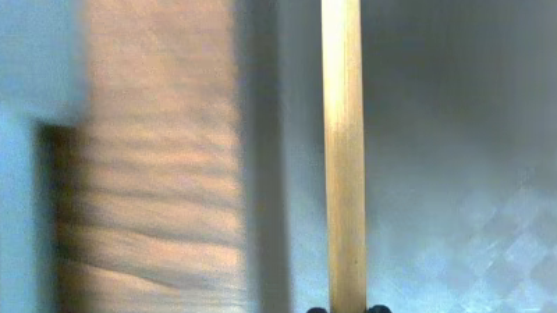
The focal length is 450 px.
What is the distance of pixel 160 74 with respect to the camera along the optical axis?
19.9 centimetres

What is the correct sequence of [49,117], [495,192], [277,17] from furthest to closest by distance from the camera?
1. [49,117]
2. [277,17]
3. [495,192]

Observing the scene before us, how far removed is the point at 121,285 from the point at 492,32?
0.18 metres

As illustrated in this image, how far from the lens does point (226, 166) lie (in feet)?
0.63

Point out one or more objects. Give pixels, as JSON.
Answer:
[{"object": "chopstick", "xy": [341, 131]}]

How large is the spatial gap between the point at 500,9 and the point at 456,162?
0.06m

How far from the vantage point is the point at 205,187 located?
0.19 meters

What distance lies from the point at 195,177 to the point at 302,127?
0.05 meters

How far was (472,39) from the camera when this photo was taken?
16.9 centimetres

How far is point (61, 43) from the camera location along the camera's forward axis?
20.6 centimetres

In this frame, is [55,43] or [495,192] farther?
[55,43]

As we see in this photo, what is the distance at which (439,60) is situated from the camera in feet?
0.56

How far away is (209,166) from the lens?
7.59 inches

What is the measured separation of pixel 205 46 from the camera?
0.20 meters

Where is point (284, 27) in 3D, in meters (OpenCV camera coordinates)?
(0.003, -0.052, 0.186)

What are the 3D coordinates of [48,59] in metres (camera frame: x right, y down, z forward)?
(-0.096, -0.041, 0.205)

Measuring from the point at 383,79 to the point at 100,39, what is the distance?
12.2 cm

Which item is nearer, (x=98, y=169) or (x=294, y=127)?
(x=294, y=127)
